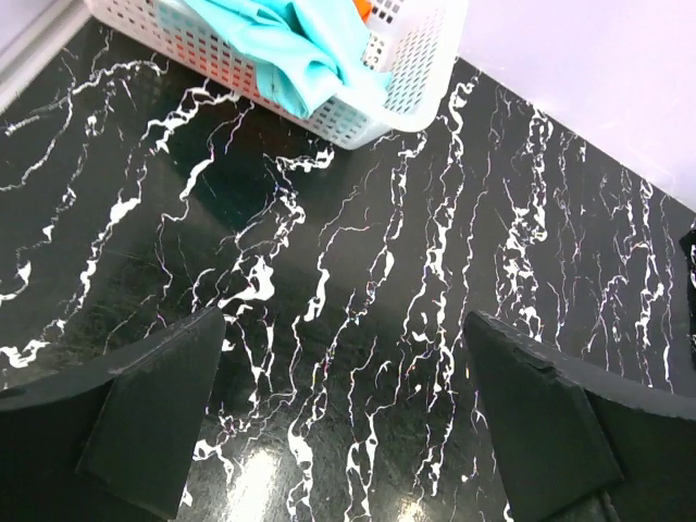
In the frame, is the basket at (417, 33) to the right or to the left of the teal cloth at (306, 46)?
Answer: right
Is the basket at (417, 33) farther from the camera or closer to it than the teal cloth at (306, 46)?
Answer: farther
